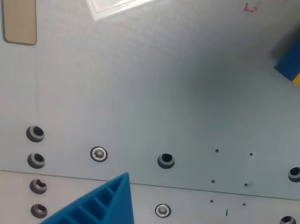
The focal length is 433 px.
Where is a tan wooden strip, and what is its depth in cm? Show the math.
Pixel: (19, 9)
Opposite edges: (2, 10), (35, 9)
Apparent size = √((35 − 2)² + (10 − 9)²) = 33 px
True size ≈ 3.1 cm
Depth = focal length × true size / apparent size = 433 × 3.1 / 33 = 40.7 cm
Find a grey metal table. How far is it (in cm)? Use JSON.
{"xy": [196, 82], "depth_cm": 42.6}
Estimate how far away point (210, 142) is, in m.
0.450
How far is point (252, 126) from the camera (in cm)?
44.4
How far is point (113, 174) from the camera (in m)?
0.464
